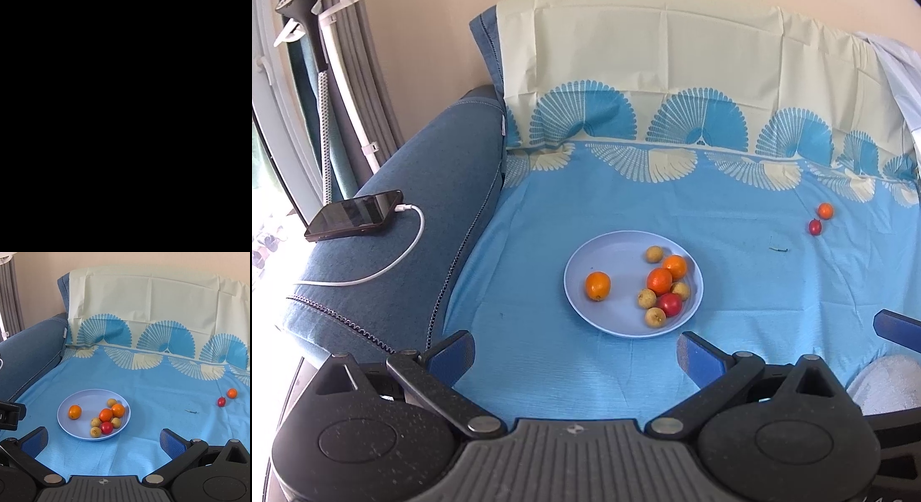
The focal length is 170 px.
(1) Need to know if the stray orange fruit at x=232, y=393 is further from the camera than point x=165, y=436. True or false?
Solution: true
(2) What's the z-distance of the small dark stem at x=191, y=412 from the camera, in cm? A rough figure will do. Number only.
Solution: 49
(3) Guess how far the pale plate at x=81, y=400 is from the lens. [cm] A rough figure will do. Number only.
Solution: 50
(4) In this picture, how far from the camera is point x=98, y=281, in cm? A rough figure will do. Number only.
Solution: 71
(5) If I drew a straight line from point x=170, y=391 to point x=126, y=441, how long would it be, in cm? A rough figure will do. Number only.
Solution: 26
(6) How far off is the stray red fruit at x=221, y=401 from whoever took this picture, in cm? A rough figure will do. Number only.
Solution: 50
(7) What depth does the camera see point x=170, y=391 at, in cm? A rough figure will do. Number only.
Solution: 57
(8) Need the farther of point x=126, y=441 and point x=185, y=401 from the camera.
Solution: point x=185, y=401
